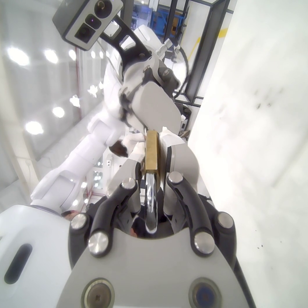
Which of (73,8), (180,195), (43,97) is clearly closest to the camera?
(180,195)

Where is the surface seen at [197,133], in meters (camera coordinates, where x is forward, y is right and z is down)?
(0.551, 0.172, -0.085)

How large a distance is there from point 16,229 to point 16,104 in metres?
3.870

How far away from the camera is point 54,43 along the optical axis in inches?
133.39

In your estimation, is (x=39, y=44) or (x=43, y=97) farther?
(x=43, y=97)

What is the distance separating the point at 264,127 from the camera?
9.34 inches

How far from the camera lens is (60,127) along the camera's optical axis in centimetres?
442.9

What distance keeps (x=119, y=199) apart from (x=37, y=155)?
5036 millimetres

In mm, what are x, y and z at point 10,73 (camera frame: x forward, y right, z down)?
(2626, -2994, -1663)

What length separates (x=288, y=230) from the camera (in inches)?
6.98

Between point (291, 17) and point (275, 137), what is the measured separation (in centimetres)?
20.4

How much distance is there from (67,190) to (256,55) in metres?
0.626

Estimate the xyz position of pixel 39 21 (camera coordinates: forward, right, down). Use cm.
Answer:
(281.7, -266.5, -306.2)

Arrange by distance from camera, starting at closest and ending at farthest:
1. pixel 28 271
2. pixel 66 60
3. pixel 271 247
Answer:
pixel 271 247, pixel 28 271, pixel 66 60

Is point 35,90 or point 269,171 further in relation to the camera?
point 35,90

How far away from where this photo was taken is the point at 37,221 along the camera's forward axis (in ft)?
1.012

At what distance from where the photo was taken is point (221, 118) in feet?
1.266

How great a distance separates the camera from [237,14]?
35.0 centimetres

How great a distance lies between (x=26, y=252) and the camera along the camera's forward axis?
255 mm

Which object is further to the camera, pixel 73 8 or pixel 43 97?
pixel 43 97

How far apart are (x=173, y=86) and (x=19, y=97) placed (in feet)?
14.141

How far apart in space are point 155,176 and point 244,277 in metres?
0.294

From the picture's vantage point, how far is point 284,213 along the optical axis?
0.186 metres
